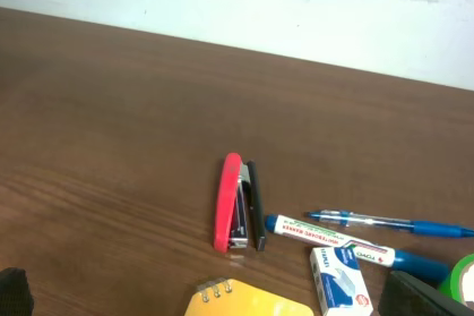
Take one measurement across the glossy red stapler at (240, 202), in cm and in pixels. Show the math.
Real size ≈ 3.7 cm
Endpoints: (217, 202), (260, 202)
Size in the image = 260 − 217 = 43 px
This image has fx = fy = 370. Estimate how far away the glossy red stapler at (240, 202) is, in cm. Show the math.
Depth = focal length × real size ÷ size in the image = 370 × 3.7 ÷ 43 = 31.8 cm
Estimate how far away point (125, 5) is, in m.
0.644
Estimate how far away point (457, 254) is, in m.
0.301
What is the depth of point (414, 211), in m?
0.338
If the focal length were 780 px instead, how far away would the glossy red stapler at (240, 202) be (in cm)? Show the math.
Depth = focal length × real size ÷ size in the image = 780 × 3.7 ÷ 43 = 67.1 cm
